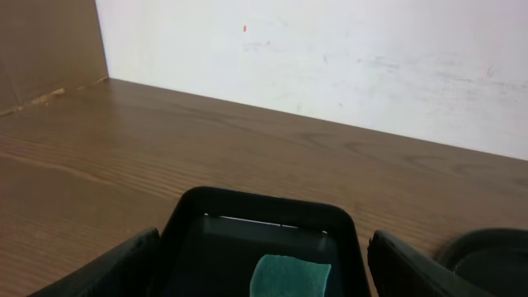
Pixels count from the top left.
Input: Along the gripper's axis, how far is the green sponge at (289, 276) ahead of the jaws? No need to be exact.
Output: 9 centimetres.
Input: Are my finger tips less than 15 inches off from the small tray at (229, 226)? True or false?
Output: True.
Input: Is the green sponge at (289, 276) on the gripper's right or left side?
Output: Right.
